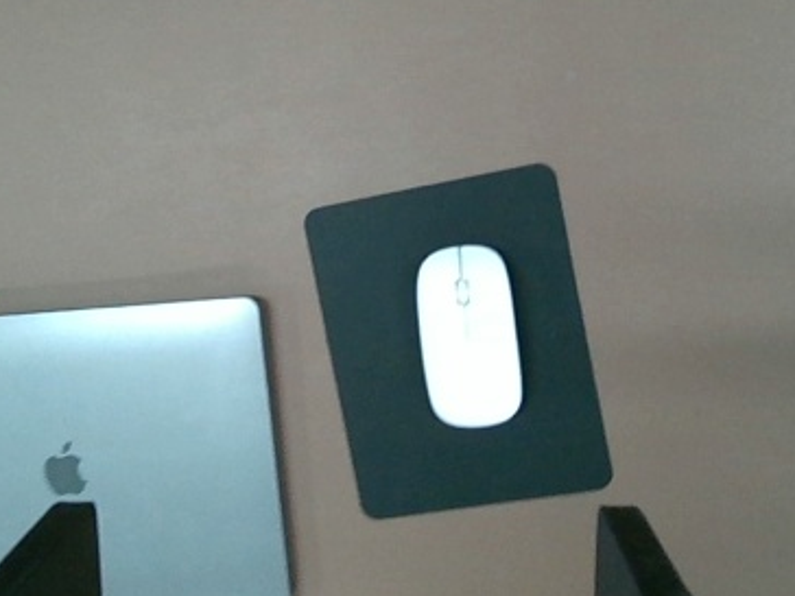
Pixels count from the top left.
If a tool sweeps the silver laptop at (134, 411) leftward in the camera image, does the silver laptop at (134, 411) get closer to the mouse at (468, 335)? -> no
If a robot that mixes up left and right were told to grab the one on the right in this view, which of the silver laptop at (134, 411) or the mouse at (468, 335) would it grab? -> the silver laptop
